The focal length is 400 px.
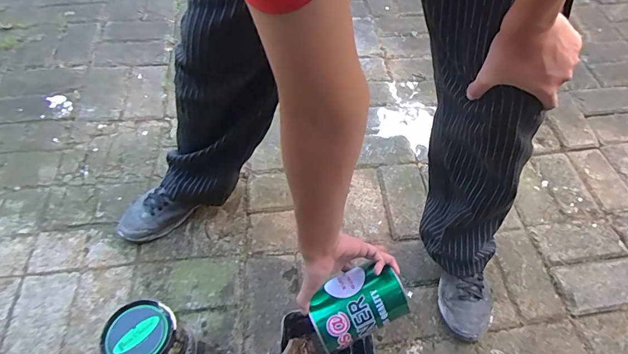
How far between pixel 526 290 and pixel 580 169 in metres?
0.424

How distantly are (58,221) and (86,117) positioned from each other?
12.17 inches

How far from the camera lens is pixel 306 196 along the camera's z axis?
1.335 feet

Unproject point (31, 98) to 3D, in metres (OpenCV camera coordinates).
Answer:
(-0.727, -0.203, 1.117)

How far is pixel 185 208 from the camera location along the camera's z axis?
2.918 ft

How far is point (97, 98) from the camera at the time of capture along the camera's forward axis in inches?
44.72

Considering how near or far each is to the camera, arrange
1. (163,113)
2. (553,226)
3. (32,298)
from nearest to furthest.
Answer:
(32,298) < (553,226) < (163,113)

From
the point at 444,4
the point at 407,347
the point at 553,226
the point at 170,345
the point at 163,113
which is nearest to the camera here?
the point at 444,4

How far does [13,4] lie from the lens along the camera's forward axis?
137.9cm

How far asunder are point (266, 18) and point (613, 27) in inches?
64.90

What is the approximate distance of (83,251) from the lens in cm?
86.9

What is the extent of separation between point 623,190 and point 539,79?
0.771m

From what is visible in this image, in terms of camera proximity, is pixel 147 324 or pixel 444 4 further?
pixel 147 324

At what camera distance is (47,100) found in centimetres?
111.0

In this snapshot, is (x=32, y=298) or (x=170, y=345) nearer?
(x=170, y=345)

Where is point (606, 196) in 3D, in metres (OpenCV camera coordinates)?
(0.739, 0.049, 0.941)

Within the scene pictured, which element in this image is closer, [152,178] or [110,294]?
[110,294]

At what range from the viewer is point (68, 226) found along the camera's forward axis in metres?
0.906

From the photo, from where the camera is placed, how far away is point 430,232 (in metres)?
0.771

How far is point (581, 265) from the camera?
2.700 ft

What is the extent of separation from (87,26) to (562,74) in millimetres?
1387

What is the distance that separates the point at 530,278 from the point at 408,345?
30.9 centimetres

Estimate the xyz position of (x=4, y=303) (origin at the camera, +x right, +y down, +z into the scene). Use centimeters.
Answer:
(-56.8, 23.3, 80.1)
